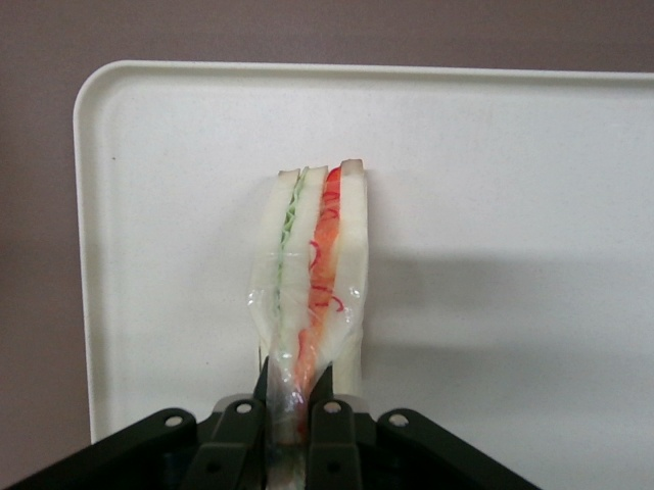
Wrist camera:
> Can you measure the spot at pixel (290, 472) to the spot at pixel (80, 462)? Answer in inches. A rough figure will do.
It's about 2in.
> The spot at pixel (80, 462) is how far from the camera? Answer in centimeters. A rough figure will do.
It's roughly 9cm from the lens.
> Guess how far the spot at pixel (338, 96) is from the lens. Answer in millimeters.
Looks like 219mm.
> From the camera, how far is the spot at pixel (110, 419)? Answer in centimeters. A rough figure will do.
The camera is 26cm from the spot at pixel (110, 419).
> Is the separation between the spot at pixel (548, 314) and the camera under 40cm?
Yes
